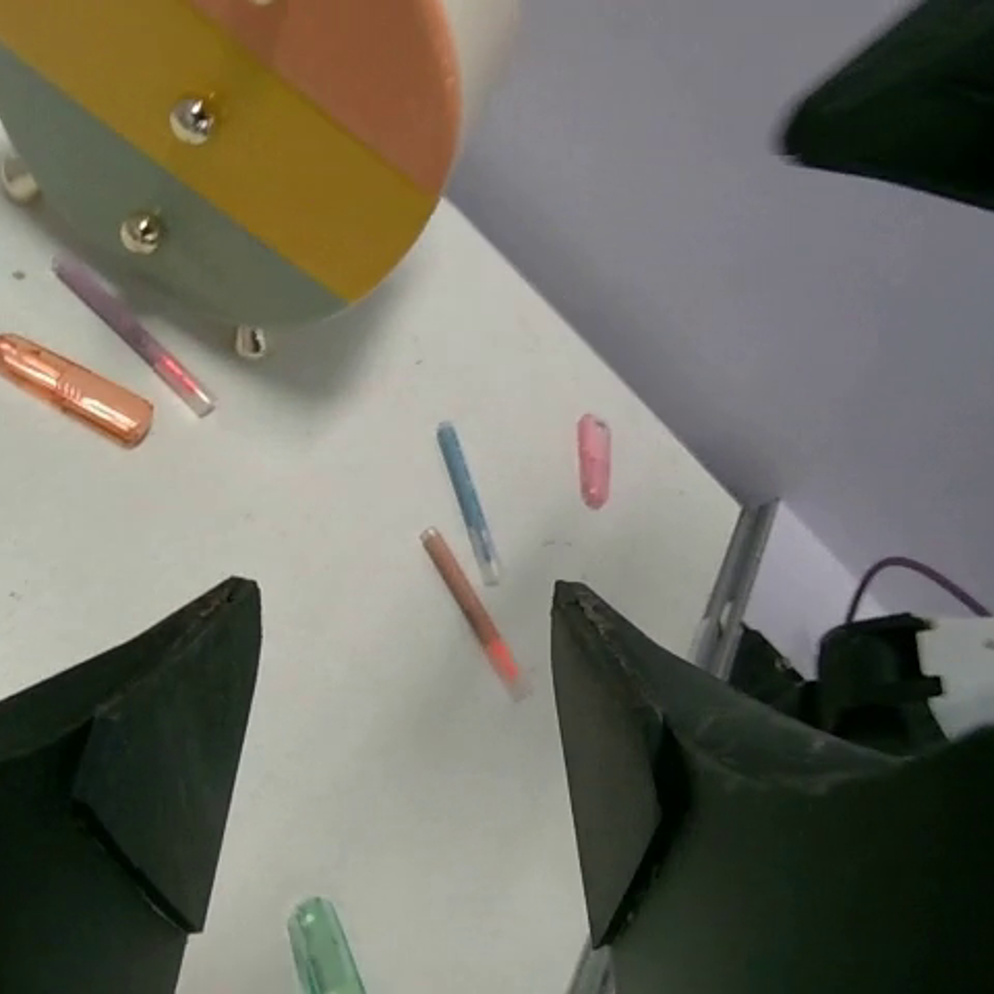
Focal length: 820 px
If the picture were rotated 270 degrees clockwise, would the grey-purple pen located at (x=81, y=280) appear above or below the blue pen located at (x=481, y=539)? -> below
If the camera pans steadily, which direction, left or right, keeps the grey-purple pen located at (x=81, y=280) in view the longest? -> left
